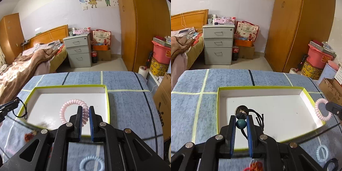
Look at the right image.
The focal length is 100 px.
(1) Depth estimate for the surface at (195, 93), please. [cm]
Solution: ~23.2 cm
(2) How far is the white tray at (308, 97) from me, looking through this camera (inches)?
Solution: ~11.6 in
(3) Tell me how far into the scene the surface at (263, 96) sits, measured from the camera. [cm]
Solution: ~28.1 cm
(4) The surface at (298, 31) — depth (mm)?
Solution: ~856 mm
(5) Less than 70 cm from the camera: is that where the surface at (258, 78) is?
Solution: yes
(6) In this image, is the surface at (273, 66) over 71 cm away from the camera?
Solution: yes
